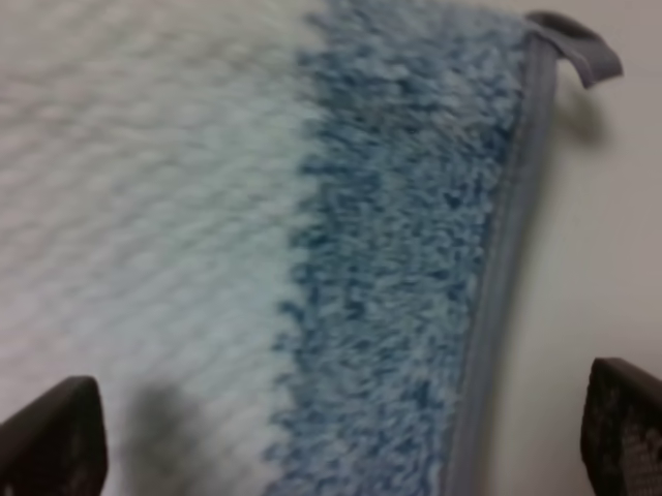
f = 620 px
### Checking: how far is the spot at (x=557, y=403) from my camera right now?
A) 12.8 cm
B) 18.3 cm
B) 18.3 cm

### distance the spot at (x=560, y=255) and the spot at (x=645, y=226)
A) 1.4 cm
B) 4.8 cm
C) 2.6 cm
C) 2.6 cm

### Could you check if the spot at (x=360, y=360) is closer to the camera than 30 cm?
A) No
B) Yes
B) Yes

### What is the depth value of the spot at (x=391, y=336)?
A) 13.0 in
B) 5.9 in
B) 5.9 in

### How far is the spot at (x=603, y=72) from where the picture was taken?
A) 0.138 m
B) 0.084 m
A) 0.138 m

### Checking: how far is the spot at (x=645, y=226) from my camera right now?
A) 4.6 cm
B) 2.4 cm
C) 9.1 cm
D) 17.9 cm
D) 17.9 cm

